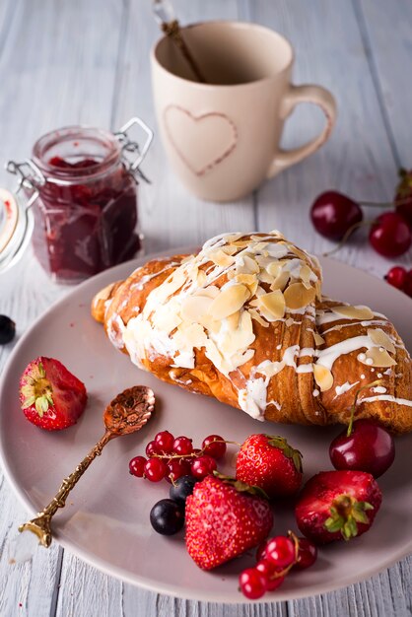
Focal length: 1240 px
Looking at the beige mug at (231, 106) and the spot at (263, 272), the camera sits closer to the spot at (263, 272).
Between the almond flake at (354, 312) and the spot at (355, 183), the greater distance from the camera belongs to the spot at (355, 183).
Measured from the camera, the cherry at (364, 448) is 50.2 cm away.
